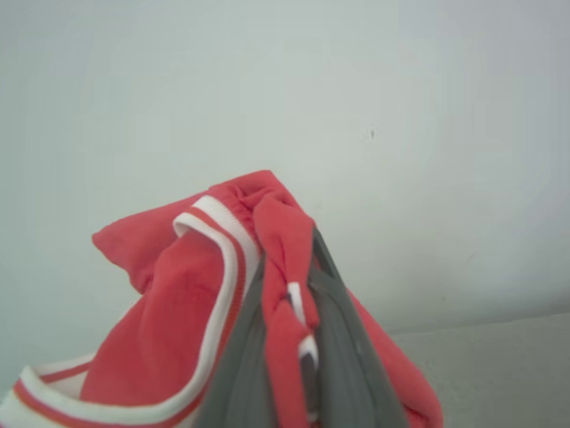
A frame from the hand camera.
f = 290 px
Are the camera and the spot at (538, 378) more than 10 cm apart? -> yes
Please report the distance between the lens and the spot at (510, 60). Roughly is fine. Answer in a sentence. -> The range from the camera to the spot at (510, 60) is 38 cm.
How far would I have to move to get from the spot at (174, 86) to the spot at (402, 293) in a straight line? Roughly is fine. Answer in a sentence. -> The direct distance between the spot at (174, 86) and the spot at (402, 293) works out to 49 cm.
Need depth of the spot at (10, 368) from the camera. Roughly is fine. Answer in a sentence. -> Relative to the camera, the spot at (10, 368) sits at a depth of 53 cm.
